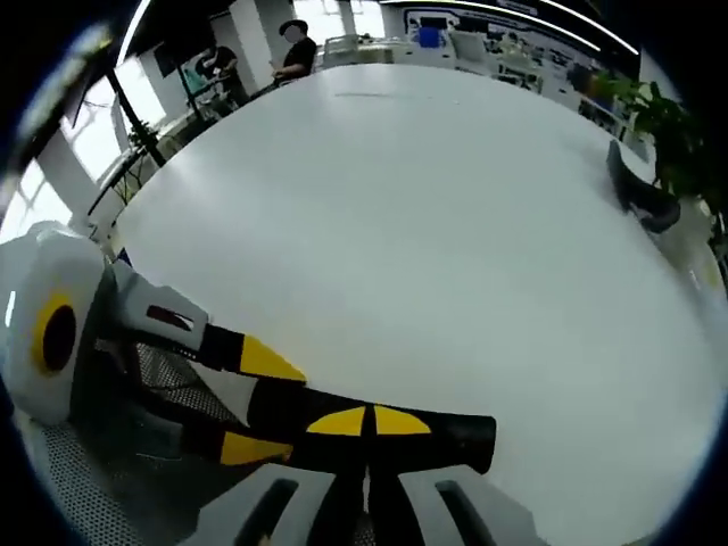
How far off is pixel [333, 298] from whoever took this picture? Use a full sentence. The range from the camera to pixel [333, 298] is 17.4cm.
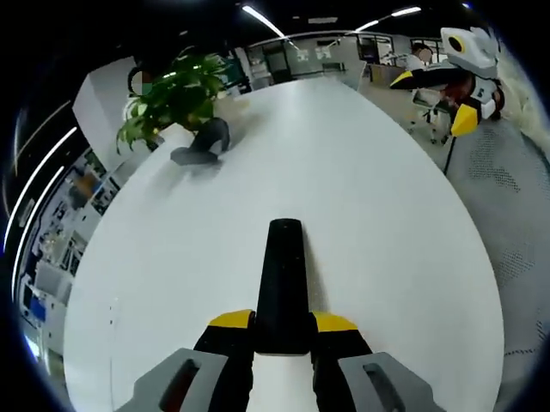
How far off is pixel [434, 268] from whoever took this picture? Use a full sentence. The range from the camera to pixel [434, 268] is 13.8cm.
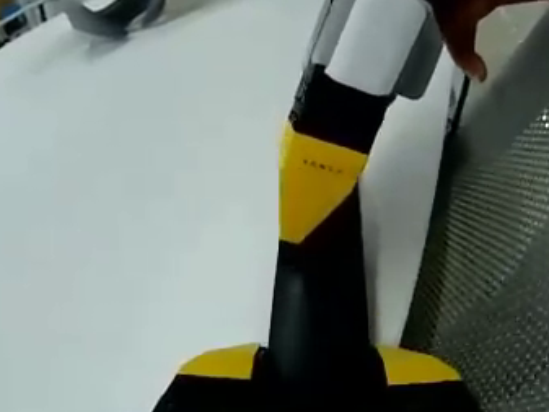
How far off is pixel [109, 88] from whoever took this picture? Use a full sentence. The range from the camera to pixel [109, 88] is 31.9cm.
